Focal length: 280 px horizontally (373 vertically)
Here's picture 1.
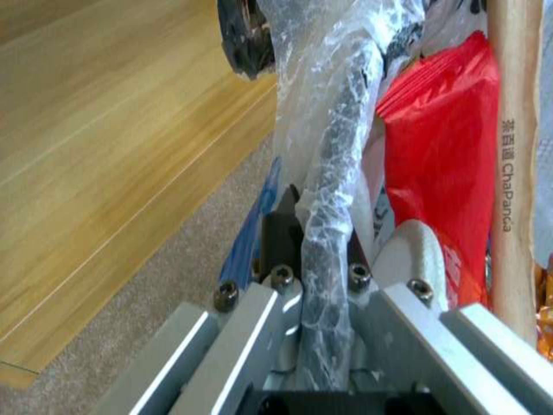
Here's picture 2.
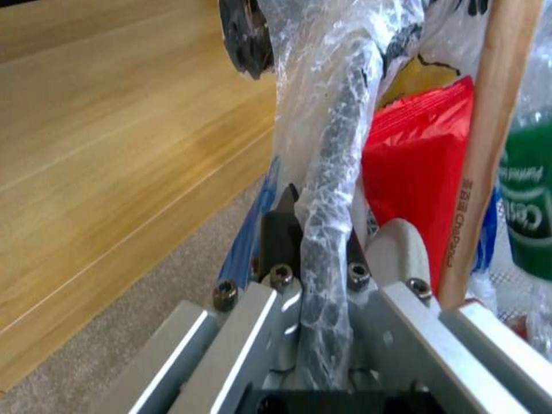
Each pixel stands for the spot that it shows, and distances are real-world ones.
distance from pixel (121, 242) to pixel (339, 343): 11.8 inches
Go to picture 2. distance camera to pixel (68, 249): 11.7 inches
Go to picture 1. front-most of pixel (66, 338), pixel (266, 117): pixel (66, 338)
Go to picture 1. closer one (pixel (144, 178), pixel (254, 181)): pixel (144, 178)
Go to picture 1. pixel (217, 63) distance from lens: 17.2 inches
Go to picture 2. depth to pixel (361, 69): 4.6 inches
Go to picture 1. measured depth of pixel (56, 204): 12.1 inches
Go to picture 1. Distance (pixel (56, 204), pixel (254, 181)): 10.5 inches
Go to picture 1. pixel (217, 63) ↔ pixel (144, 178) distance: 7.3 inches
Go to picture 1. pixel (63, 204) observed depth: 12.2 inches
